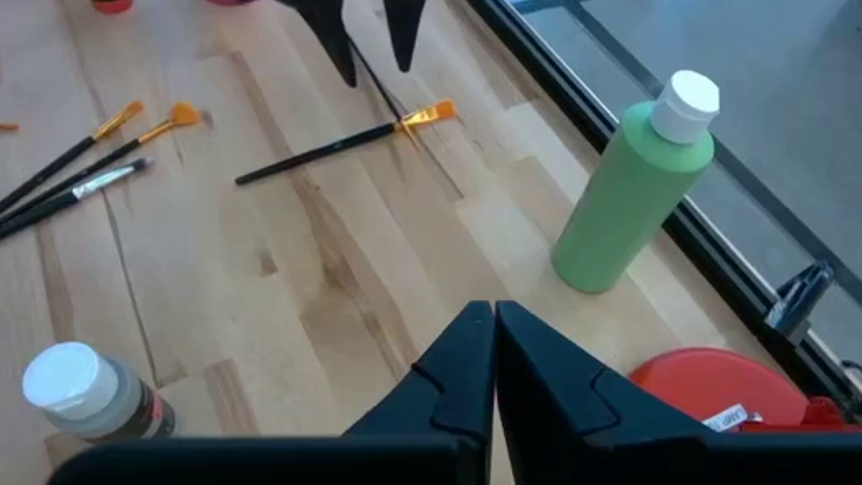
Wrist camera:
<question>In relation to the green bottle at pixel (659,149), is the workstation at pixel (269,291) right or left in the image?</question>
<answer>left</answer>
<question>Fingers open to 1 inch. Is the green bottle at pixel (659,149) narrow enough for them? Return a boolean.</question>
<answer>False</answer>
<question>With respect to the green bottle at pixel (659,149), does the workstation at pixel (269,291) appear down or up in the frame?</question>
<answer>down</answer>
